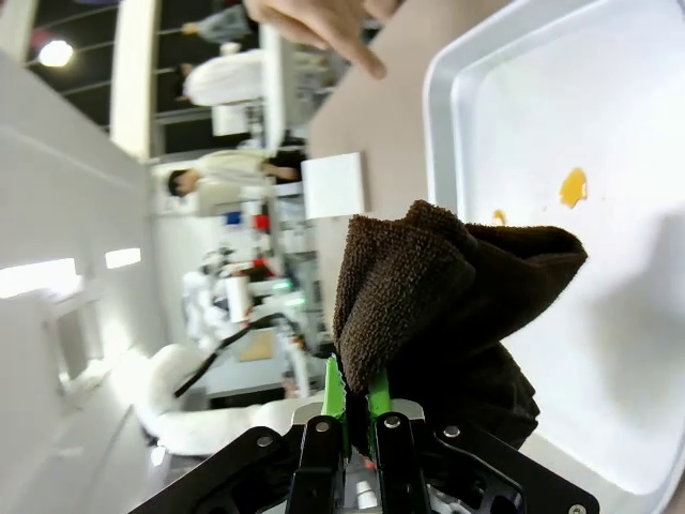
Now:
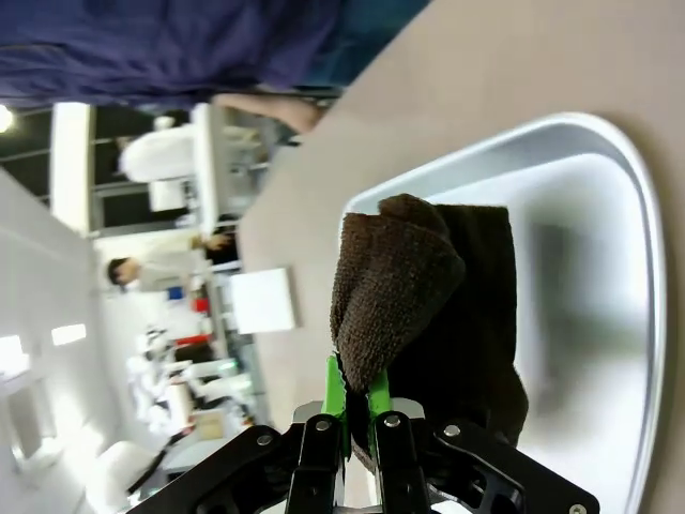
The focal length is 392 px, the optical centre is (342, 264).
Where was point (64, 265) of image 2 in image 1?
[123, 189]
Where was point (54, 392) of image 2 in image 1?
[104, 314]
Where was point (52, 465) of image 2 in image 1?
[97, 386]
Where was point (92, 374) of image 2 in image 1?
[145, 296]
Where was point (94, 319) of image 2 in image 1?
[150, 243]
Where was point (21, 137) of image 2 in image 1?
[83, 71]
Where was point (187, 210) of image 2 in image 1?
[250, 135]
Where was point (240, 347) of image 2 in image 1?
[296, 265]
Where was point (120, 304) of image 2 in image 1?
[177, 229]
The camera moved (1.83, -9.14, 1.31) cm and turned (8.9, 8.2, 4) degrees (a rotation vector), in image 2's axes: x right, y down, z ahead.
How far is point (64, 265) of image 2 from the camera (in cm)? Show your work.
In image 1: (123, 189)
Lens distortion: too large to triangulate
Depth by eye: about 399.0 cm
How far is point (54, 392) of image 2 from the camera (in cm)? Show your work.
In image 1: (104, 314)
Lens distortion: too large to triangulate
Depth by eye: about 290.6 cm
